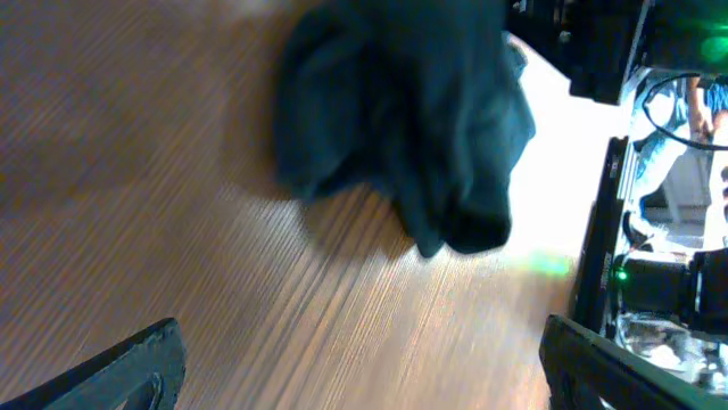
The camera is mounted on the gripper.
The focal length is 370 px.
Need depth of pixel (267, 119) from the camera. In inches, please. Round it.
6
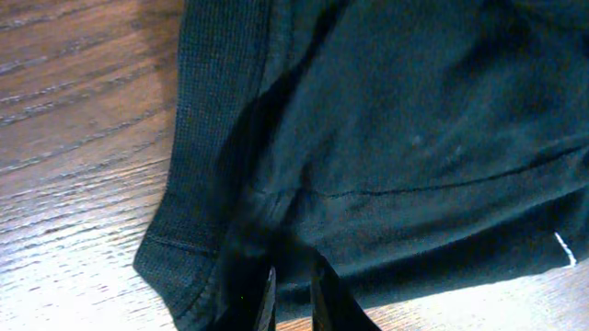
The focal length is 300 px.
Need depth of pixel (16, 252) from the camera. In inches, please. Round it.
3
